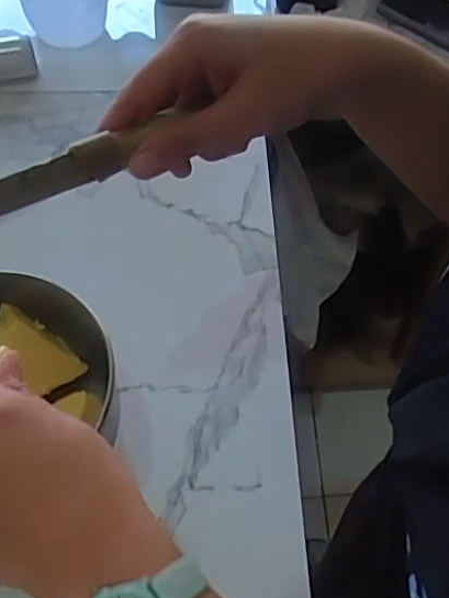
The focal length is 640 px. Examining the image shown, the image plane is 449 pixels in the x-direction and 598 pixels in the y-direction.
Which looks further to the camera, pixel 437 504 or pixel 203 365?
pixel 203 365

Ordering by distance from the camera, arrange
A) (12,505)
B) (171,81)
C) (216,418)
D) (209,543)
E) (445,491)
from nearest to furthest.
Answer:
(445,491) → (12,505) → (171,81) → (209,543) → (216,418)

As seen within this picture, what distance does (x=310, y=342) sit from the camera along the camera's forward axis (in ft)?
3.30

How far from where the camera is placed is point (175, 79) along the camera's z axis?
11.65 inches

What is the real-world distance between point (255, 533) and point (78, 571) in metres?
0.21

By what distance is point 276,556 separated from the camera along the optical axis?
1.439 ft

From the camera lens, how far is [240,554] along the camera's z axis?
43.8 centimetres

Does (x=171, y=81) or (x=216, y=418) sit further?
(x=216, y=418)

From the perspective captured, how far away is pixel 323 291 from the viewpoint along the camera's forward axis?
101.7cm

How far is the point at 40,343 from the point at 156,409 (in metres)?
0.10

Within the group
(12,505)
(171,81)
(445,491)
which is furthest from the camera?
(171,81)

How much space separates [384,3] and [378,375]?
745mm

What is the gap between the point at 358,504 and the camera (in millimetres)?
626

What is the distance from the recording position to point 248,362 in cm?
51.5

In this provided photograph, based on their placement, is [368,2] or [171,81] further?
[368,2]

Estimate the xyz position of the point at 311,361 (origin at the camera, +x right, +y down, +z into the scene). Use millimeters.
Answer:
(167, 119, 1222)

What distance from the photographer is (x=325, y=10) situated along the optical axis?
72.3 cm

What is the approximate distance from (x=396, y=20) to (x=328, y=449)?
82.4cm

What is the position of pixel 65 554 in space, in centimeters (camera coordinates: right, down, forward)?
(-5.9, 9.7, 25.7)

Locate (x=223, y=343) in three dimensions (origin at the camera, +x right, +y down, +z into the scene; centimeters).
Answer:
(0.0, 3.6, 52.7)

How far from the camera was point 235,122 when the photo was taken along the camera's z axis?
0.992 ft

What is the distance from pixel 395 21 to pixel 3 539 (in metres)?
0.70

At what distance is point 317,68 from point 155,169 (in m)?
0.09
